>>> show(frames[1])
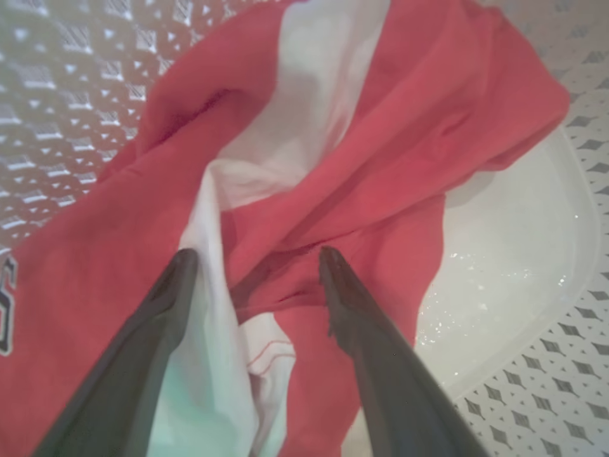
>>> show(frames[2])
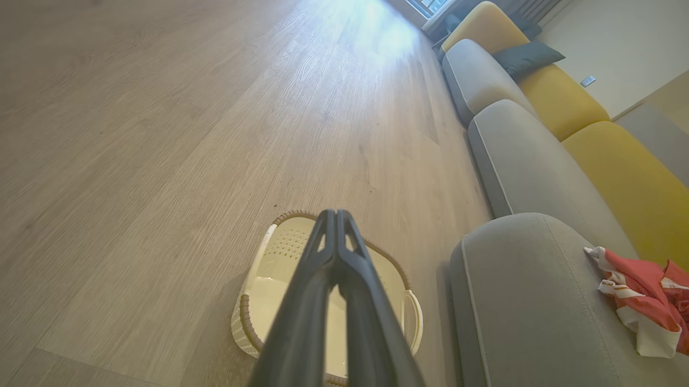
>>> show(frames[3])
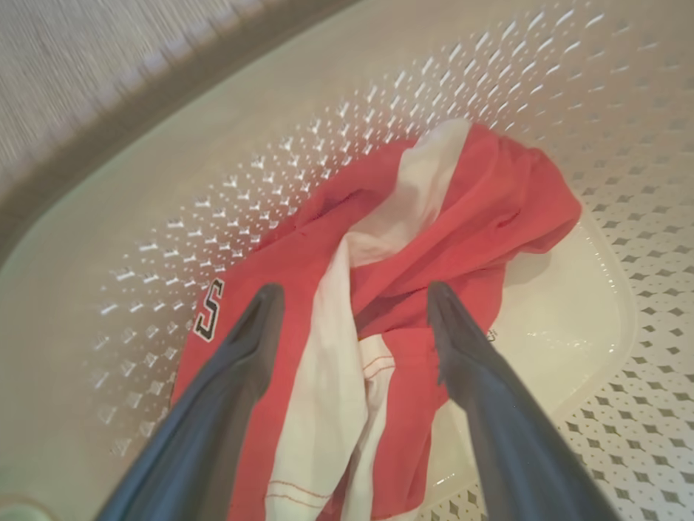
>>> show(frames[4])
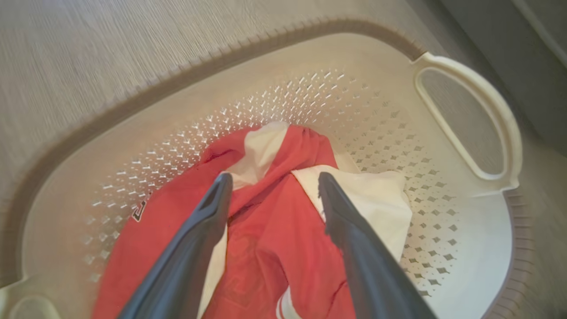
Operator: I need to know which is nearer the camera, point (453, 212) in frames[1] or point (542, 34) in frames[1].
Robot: Point (542, 34) in frames[1]
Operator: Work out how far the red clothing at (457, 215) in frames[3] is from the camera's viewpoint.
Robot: Around 16.2cm
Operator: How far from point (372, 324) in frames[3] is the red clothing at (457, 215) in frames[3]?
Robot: Around 6.6cm
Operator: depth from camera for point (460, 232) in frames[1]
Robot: Around 17.9cm
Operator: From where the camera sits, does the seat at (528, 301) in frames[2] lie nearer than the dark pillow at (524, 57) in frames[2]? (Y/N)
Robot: Y
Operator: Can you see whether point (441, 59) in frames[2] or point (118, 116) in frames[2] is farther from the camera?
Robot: Point (441, 59) in frames[2]
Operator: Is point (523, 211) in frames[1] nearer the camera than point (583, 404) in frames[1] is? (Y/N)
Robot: N
